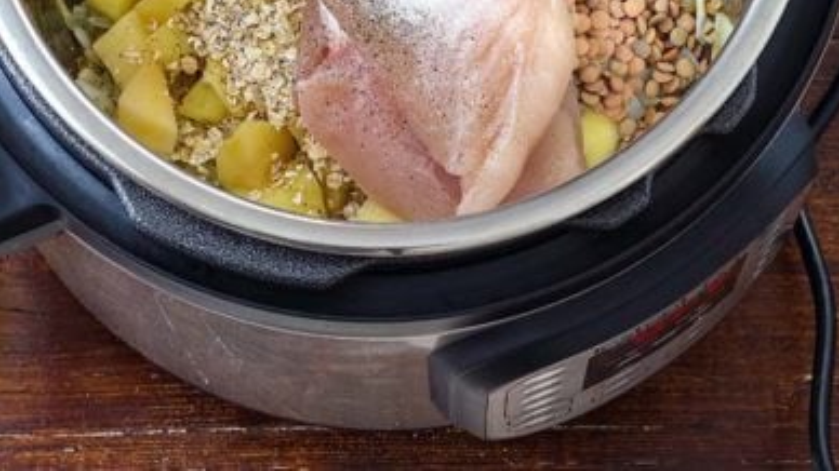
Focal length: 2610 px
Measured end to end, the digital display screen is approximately 6 cm.
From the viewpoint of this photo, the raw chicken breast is 80 cm away.
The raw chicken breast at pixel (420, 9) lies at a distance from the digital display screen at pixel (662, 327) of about 13 cm.
